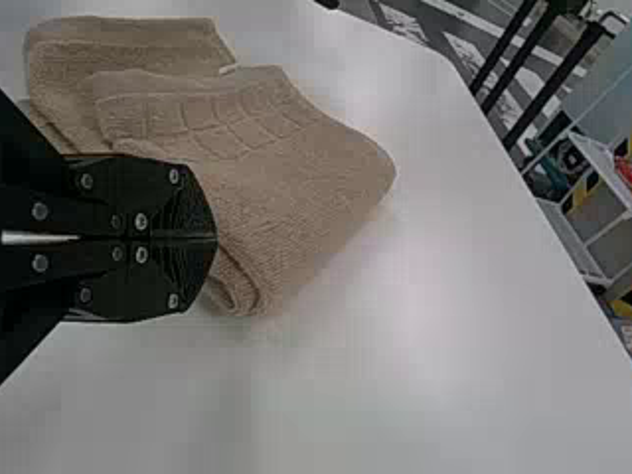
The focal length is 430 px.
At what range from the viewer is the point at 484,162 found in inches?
20.26

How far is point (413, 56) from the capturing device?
2.240 ft

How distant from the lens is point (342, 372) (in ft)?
0.850

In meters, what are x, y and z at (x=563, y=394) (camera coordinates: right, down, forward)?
(0.185, 0.117, 0.301)

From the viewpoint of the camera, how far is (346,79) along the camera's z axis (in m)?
0.534

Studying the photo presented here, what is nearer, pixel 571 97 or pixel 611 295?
pixel 611 295

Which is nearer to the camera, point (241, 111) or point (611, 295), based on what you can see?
point (241, 111)

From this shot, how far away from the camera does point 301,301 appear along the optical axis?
285 mm

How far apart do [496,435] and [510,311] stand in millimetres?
116

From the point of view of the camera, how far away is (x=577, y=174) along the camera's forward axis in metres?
2.218

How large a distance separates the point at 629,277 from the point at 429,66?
68.81 inches

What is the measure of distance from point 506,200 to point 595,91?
7.419ft

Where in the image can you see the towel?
(301, 178)

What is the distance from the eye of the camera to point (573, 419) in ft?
0.944

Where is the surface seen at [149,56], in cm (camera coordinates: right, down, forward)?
(-13.7, -14.9, 36.7)

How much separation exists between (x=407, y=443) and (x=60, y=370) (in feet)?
0.599

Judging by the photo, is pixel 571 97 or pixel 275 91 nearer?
pixel 275 91

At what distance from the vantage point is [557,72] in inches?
72.53
